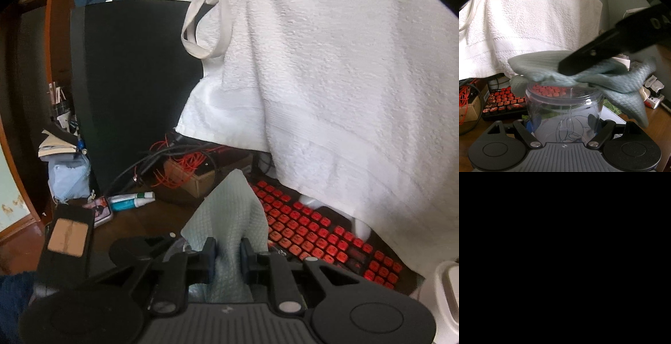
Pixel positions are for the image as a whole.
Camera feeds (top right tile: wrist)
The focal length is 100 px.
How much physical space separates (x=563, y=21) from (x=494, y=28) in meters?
0.239

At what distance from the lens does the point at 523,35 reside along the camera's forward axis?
24.1 cm

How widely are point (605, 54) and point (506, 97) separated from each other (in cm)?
26.3

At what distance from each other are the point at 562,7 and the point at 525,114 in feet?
1.223

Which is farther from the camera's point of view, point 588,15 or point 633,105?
point 588,15

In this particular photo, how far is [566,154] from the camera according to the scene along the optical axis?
5.0 cm

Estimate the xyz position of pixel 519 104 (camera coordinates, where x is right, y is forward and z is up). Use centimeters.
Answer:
(-10.8, 21.4, -3.0)

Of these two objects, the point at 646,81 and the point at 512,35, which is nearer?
the point at 512,35

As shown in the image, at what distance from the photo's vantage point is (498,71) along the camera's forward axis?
27.5 centimetres

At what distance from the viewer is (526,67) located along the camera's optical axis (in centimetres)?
9.3

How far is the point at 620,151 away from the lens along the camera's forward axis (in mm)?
47

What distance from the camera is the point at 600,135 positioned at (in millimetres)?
68

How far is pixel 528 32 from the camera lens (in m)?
0.247

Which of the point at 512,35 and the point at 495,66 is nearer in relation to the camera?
the point at 512,35

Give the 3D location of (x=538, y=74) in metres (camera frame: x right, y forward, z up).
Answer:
(-0.023, 0.084, 0.015)

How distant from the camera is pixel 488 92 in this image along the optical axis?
285 mm

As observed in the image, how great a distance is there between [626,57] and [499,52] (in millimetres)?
374
